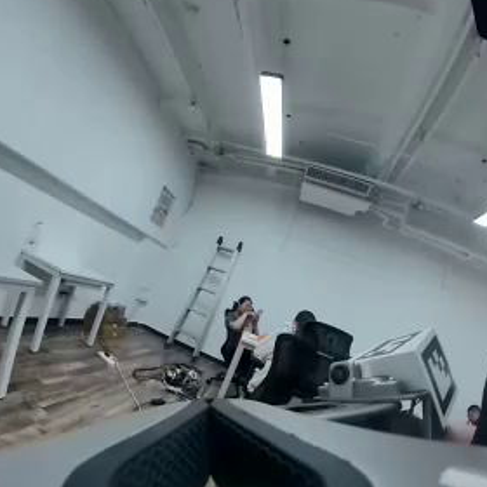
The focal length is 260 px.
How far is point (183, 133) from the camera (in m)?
3.46
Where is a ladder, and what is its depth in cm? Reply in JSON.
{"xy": [206, 300], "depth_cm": 402.4}
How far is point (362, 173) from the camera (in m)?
3.26
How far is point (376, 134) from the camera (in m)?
2.52
